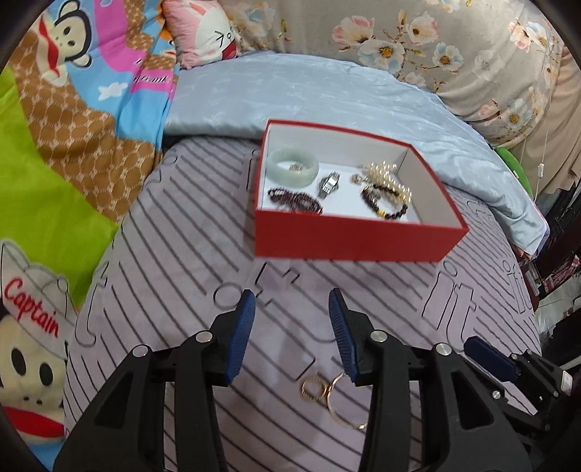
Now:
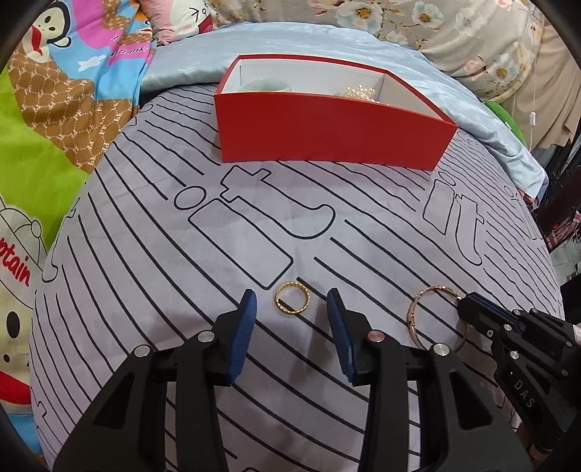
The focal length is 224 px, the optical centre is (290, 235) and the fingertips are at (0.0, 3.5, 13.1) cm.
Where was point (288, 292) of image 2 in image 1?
[310, 385]
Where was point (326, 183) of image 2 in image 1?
[346, 287]
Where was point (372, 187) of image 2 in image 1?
[384, 291]
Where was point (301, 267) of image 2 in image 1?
[321, 366]
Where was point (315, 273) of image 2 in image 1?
[330, 369]
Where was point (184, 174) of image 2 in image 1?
[219, 268]
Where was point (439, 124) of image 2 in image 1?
[452, 231]
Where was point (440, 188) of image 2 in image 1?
[442, 282]
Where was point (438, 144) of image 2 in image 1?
[448, 245]
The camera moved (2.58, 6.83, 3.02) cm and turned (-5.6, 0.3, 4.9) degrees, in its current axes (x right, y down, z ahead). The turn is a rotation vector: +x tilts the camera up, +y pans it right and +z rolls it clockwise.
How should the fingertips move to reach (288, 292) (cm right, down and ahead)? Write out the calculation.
Same point in image 1: (310, 385)
Lens distortion: too large to triangulate
Depth ≈ 13.1 cm
Right of the camera = (x − centre x) × depth / focal length = (288 − 290) × 13.1 / 224 = -0.1 cm
Down from the camera = (y − centre y) × depth / focal length = (292 − 235) × 13.1 / 224 = 3.3 cm
Offset = (right, down, depth) − fingertips = (-0.1, 3.3, 13.1) − (0.0, 3.5, 13.1) = (-0.1, -0.2, 0.0) cm
Between the fingers? yes
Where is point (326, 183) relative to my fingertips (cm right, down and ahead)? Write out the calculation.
Same point in image 1: (346, 287)
Lens distortion: small
Without the rotation = (346, 287) rotated by (5.6, -0.3, -4.9) degrees = (347, 260)
Parallax in y = 260 − 183 = 77 px
Pixels from centre = 260 − 235 = 25 px
Depth = (focal length × move down − pixels from centre × move ahead) / parallax = (224 × 6.83 − 25 × 3.02) / 77 = (1529.92 − 75.5) / 77 = 1454.42 / 77 = 18.9 cm
Right of the camera ≈ 3.1 cm
Down from the camera ≈ -4.5 cm
Offset = (right, down, depth) − fingertips = (3.1, -4.5, 18.9) − (0.0, 3.5, 13.1) = (3.1, -8.0, 5.8) cm
Between the fingers? no
